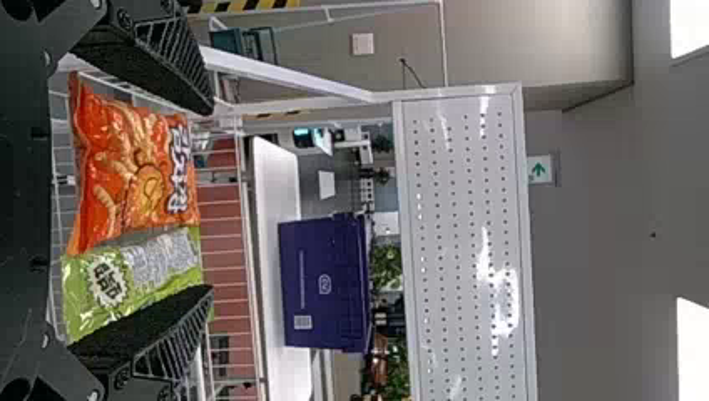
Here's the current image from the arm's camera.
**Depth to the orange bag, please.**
1.0 ft.

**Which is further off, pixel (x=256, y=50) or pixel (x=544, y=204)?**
Pixel (x=544, y=204).

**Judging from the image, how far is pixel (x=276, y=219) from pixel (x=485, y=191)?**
3.5 ft.

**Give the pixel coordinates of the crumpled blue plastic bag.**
I can't answer that: there isn't a crumpled blue plastic bag in the photo.

